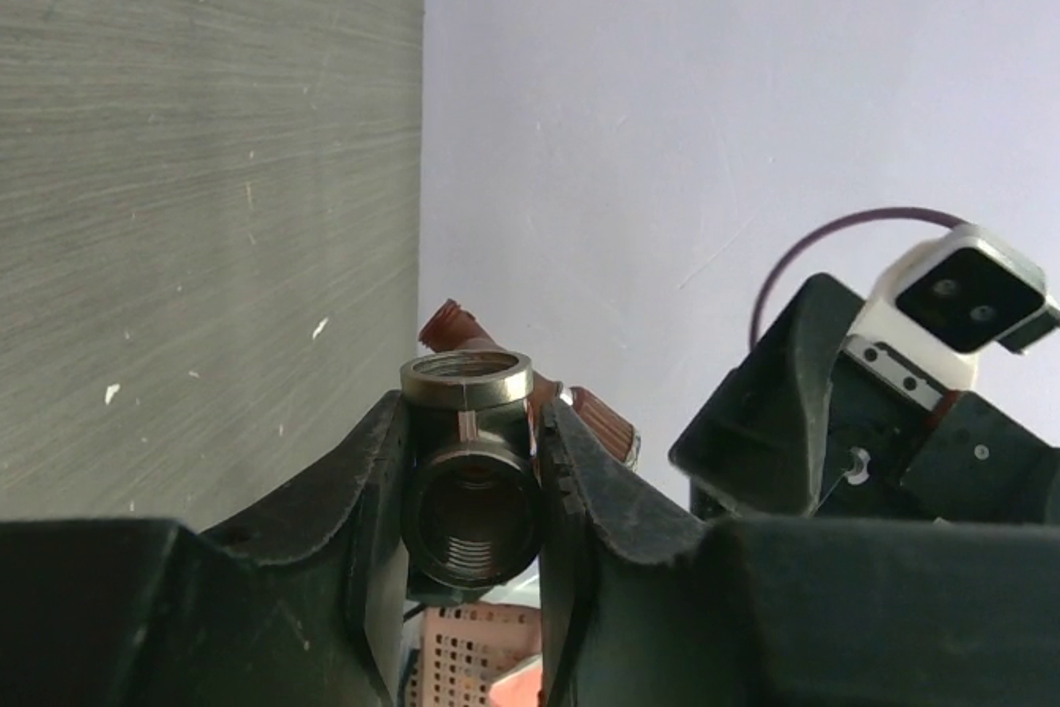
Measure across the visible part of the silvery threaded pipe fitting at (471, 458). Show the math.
Physical size ≈ 4.7 cm
Edges: (471, 351), (471, 587)
Size in pixels = 587 - 351 = 236 px
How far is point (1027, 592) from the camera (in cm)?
3.3
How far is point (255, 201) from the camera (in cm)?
42.3
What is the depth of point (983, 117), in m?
0.672
